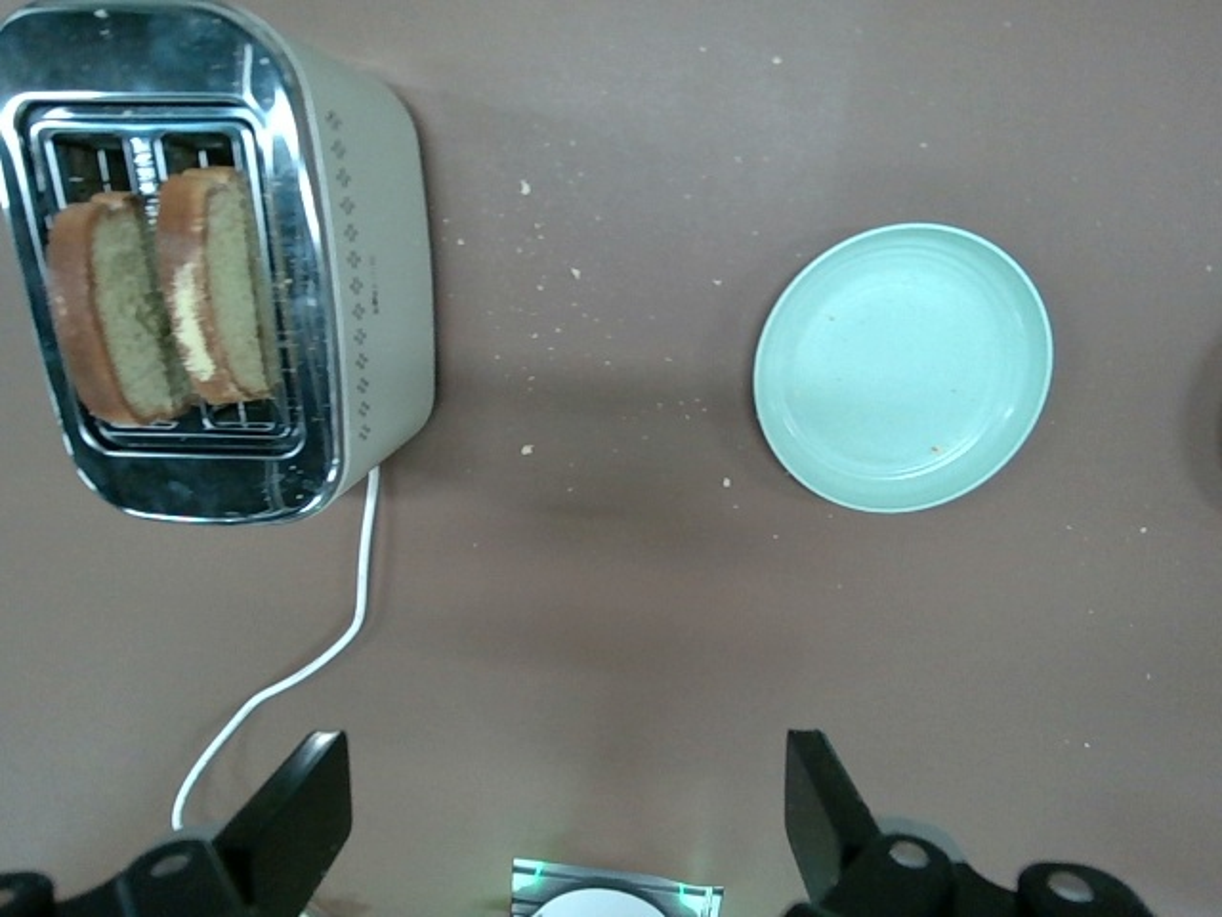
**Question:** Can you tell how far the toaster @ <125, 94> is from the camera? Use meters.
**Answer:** 0.326m, roughly.

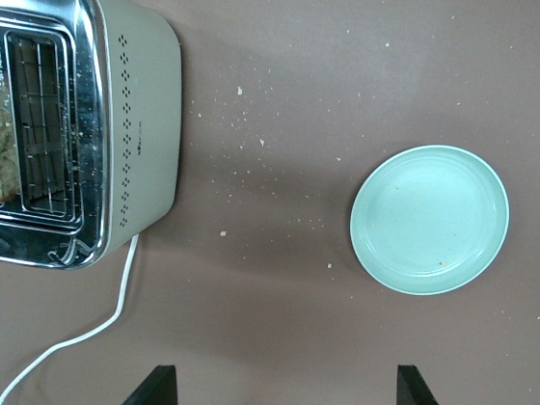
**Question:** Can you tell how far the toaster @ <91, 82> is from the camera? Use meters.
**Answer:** 0.280m, roughly.

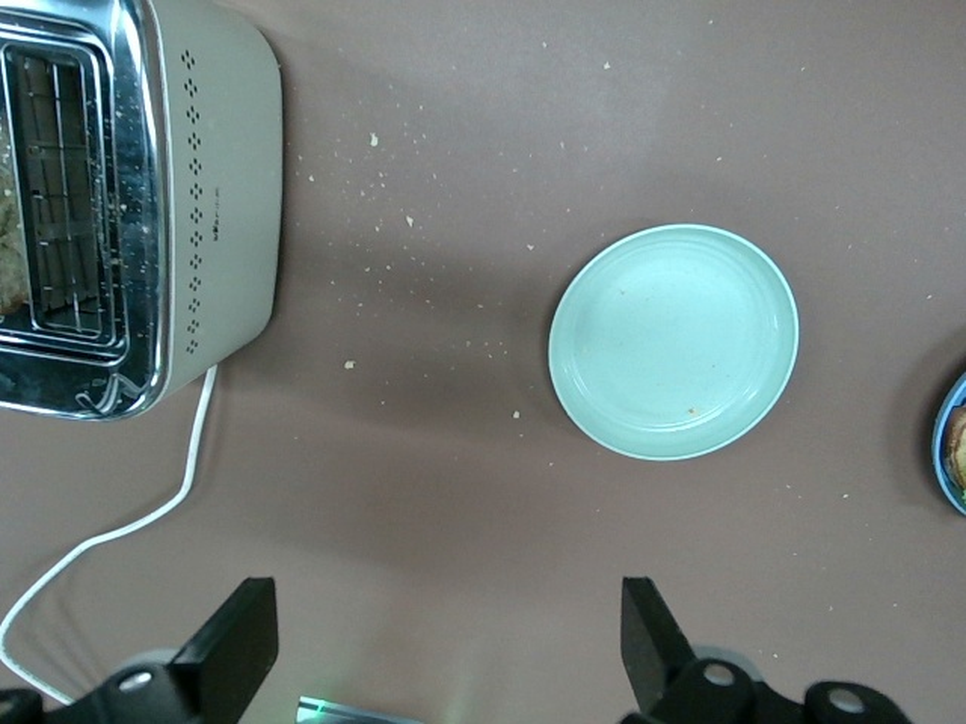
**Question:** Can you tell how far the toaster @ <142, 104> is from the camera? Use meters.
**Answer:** 0.275m, roughly.

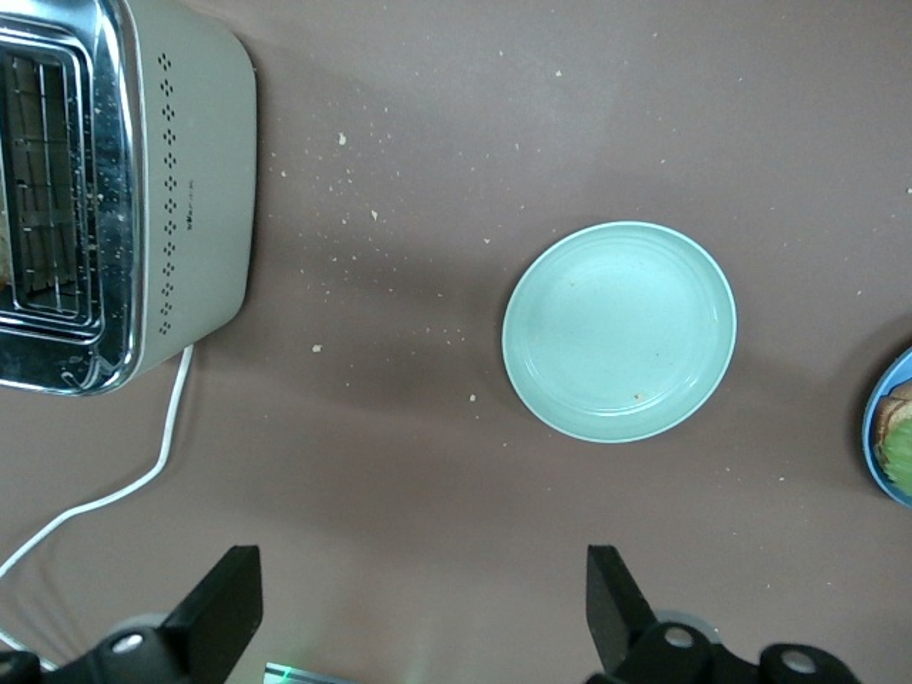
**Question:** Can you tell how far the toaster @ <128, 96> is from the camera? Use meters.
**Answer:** 0.283m, roughly.

